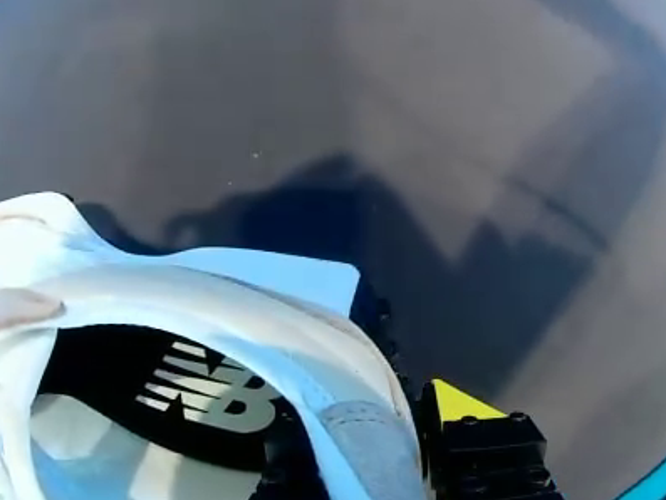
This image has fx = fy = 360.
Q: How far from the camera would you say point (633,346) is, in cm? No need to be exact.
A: 21 cm
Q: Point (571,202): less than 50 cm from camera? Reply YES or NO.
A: YES
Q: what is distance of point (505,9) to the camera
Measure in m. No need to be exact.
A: 0.21 m
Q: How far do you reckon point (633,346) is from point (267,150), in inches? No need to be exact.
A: 13 in
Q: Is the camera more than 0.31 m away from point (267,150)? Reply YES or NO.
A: NO
